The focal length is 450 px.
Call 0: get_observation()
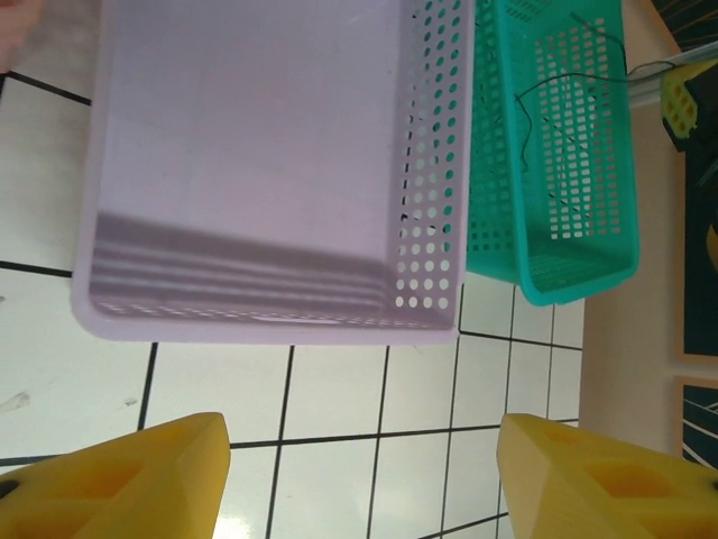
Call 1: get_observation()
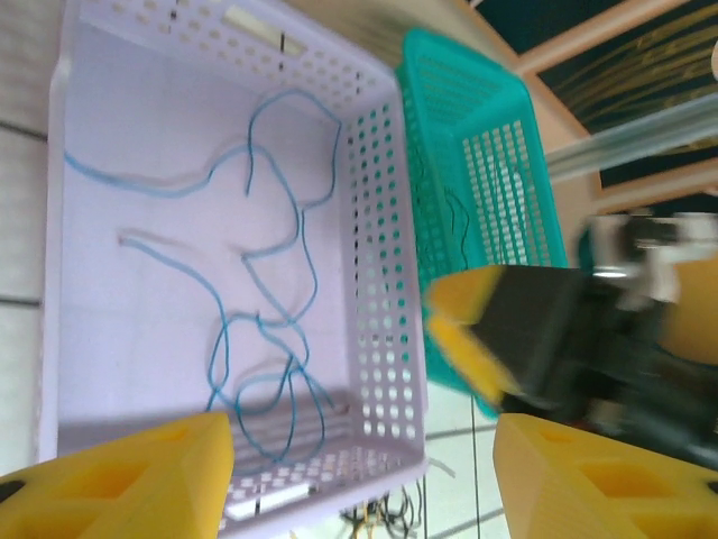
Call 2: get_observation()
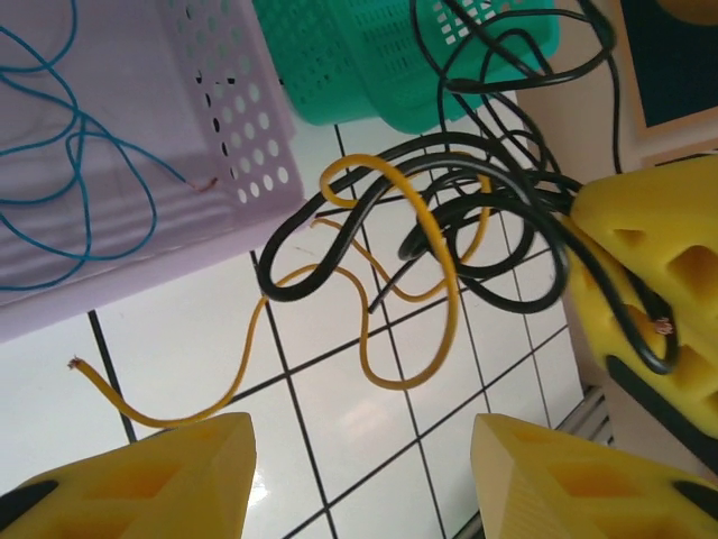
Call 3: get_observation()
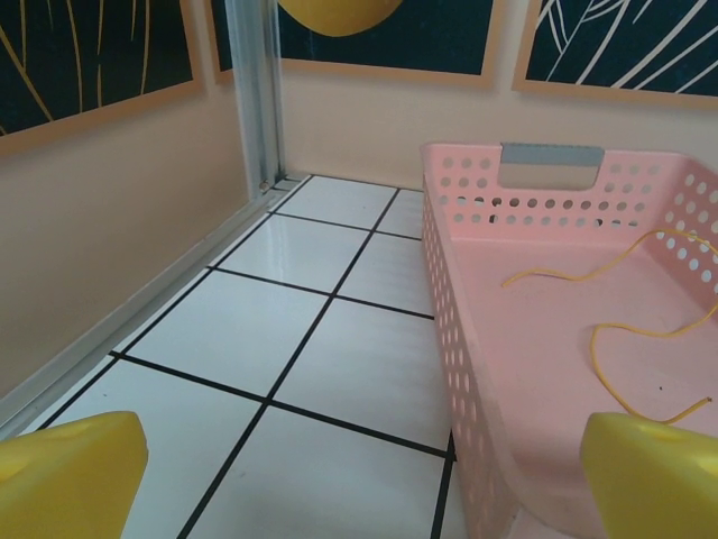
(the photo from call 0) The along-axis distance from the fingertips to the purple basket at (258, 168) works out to 9.9 inches.
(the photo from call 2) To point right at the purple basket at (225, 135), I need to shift 3.1 inches to the left and 1.1 inches up.
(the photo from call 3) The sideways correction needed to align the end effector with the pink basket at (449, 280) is 1.6 inches to the right.
